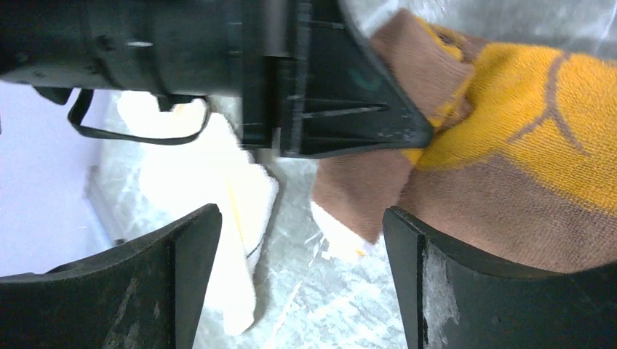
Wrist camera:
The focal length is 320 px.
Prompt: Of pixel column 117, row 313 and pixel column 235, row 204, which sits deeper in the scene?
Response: pixel column 235, row 204

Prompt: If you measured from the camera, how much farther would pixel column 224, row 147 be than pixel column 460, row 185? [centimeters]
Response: 13 cm

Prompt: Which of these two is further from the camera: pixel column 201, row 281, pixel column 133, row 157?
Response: pixel column 133, row 157

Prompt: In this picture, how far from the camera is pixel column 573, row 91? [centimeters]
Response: 13 cm

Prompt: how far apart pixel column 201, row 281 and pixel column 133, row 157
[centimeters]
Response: 45 cm

